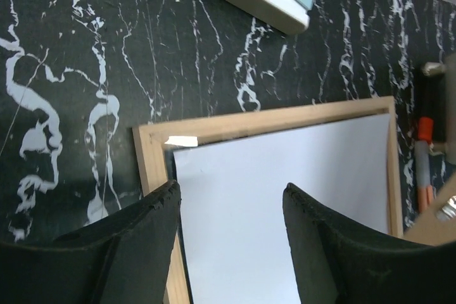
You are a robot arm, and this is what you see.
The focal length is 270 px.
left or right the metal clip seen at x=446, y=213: Right.
